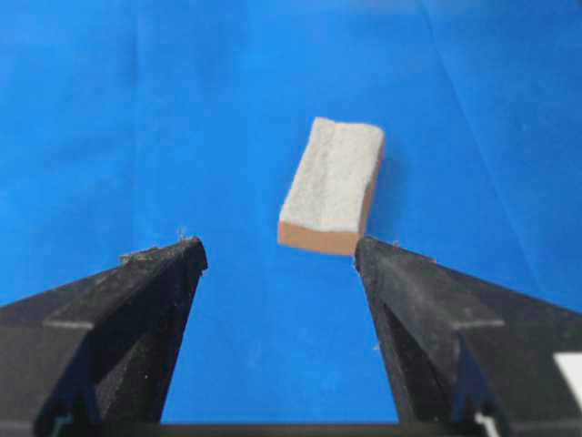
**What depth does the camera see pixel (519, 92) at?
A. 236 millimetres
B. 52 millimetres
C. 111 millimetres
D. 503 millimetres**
D. 503 millimetres

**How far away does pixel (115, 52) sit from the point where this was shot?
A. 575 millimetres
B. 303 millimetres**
A. 575 millimetres

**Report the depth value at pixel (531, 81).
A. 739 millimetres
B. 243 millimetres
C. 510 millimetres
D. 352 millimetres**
C. 510 millimetres

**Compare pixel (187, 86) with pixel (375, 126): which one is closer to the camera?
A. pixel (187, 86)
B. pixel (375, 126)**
B. pixel (375, 126)

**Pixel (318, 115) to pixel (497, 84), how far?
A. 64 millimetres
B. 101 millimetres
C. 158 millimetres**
C. 158 millimetres

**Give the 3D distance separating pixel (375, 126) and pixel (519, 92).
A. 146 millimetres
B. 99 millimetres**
A. 146 millimetres

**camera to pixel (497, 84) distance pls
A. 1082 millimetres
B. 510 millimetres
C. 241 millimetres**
B. 510 millimetres

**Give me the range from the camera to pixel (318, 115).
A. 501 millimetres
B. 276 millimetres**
A. 501 millimetres

